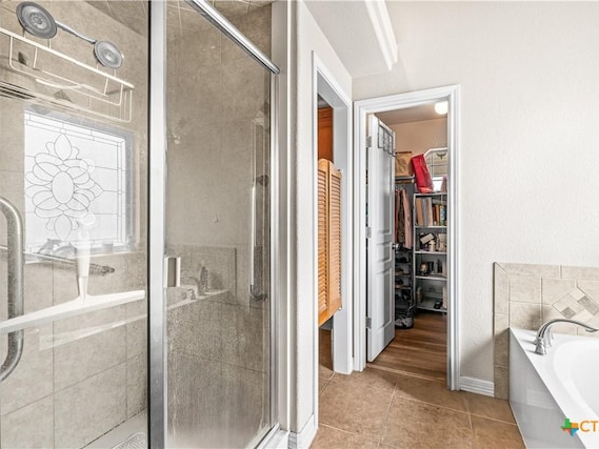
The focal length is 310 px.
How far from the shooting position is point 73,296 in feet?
3.83

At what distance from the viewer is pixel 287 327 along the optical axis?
156 centimetres

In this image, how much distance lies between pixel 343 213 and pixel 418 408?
1385mm

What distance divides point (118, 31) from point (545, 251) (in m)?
2.52

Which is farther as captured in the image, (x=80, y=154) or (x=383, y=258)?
(x=383, y=258)

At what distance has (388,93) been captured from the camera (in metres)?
2.31

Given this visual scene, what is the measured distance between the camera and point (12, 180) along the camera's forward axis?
3.07ft

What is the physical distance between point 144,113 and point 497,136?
6.78 ft

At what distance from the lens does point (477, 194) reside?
6.72ft

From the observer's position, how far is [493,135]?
1.99 metres

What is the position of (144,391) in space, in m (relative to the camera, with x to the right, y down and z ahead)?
(-0.52, 0.57, 1.07)

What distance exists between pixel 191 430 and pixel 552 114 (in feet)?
8.41

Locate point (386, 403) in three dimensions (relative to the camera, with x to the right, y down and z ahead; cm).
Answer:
(57, 115, 195)

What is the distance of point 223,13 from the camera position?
5.12 feet

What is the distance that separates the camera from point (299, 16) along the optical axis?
5.05 feet

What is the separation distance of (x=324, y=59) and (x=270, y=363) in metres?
1.80

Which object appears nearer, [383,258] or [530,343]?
[530,343]

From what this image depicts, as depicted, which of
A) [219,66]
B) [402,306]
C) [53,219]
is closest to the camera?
[53,219]

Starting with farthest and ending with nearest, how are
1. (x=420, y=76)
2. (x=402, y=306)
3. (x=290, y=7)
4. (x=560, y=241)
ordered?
(x=402, y=306) > (x=420, y=76) > (x=560, y=241) > (x=290, y=7)

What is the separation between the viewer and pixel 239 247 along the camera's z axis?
138 cm

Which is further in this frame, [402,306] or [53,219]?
[402,306]

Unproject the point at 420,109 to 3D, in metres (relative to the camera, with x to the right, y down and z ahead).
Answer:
(1.46, -1.37, 3.62)

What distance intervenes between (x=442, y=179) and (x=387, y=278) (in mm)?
1688
